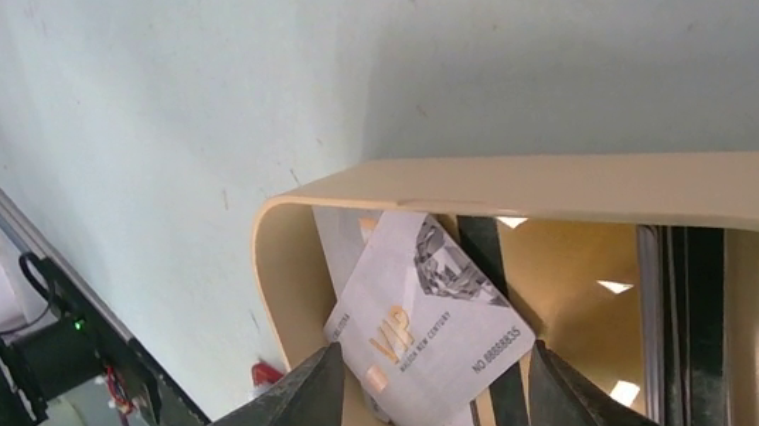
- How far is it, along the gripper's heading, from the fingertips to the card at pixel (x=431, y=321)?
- 2.2cm
